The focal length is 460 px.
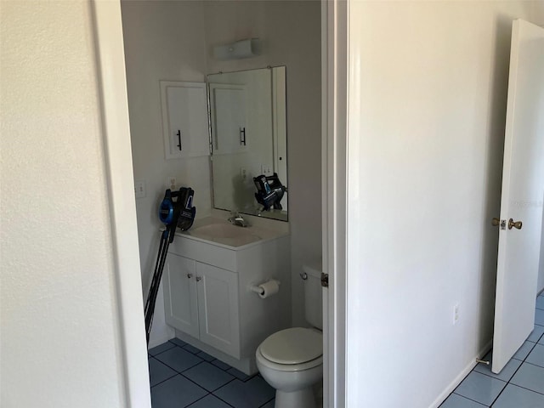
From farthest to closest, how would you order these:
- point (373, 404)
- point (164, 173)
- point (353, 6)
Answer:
1. point (164, 173)
2. point (373, 404)
3. point (353, 6)

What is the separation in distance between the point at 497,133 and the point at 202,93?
6.23 ft

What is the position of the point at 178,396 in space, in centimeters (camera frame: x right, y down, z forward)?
(-53, 109, 263)

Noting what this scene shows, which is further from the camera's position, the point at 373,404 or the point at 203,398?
the point at 203,398

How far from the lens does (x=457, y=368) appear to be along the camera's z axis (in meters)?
2.59

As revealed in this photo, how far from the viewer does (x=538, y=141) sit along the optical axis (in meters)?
2.76

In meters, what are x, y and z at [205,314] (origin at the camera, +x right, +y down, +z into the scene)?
(-0.42, 0.71, 2.95)

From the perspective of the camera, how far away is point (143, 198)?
118 inches

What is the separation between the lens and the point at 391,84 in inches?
68.4

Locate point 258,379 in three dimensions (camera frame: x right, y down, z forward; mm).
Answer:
(-80, 1063, 2809)

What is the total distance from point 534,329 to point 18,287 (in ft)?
11.0

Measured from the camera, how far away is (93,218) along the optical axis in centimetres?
99

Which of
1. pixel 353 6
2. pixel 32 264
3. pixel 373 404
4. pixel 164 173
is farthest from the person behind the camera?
pixel 164 173

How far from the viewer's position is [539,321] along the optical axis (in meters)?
3.33

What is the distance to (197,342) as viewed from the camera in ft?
10.4

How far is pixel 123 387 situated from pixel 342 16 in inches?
48.8

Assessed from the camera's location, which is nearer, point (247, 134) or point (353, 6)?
point (353, 6)

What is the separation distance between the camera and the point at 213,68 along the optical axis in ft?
10.4

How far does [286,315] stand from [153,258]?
0.95 meters

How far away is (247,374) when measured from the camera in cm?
285

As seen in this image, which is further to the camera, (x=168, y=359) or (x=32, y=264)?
(x=168, y=359)

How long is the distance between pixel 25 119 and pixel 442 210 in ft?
6.11

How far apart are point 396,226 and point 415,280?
332 mm
